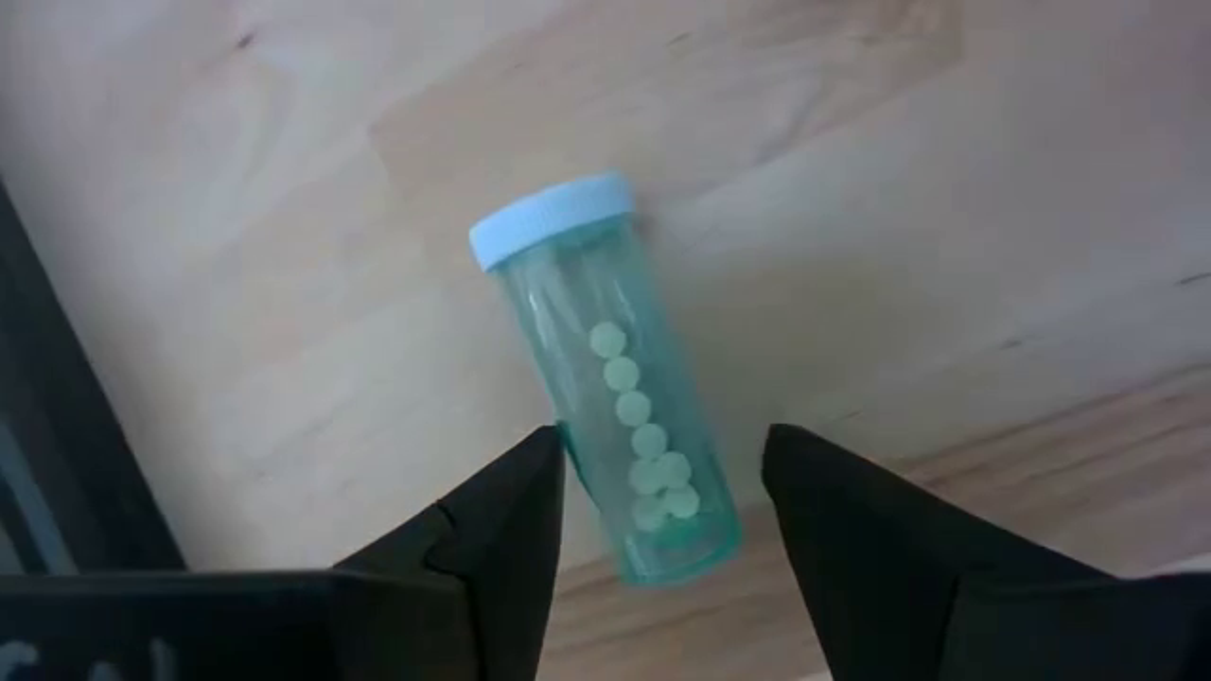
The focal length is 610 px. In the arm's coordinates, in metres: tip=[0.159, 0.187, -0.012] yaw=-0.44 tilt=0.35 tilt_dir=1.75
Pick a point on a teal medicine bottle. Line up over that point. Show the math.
Teal medicine bottle: pixel (606, 379)
Spot straight below the gripper: (668, 453)
Offset right in the picture ≈ -0.009 m
Offset up in the picture ≈ 0.015 m
Picture right, in the arm's axes = (cos(yaw), sin(yaw)) = (cos(-0.44), sin(-0.44)) = (0.905, -0.426)
Picture up, in the arm's axes = (-sin(yaw), cos(yaw)) = (0.426, 0.905)
Move = offset right · picture right + offset up · picture up = -0.009 · (0.905, -0.426) + 0.015 · (0.426, 0.905) = (-0.002, 0.017) m
Target = tip + move = (0.159, 0.187) + (-0.002, 0.017) = (0.157, 0.204) m
Distance to move = √((-0.002)² + 0.017²) = 0.017 m
Lined up to begin with (within 0.02 m)? 0.017 < 0.02, so yes
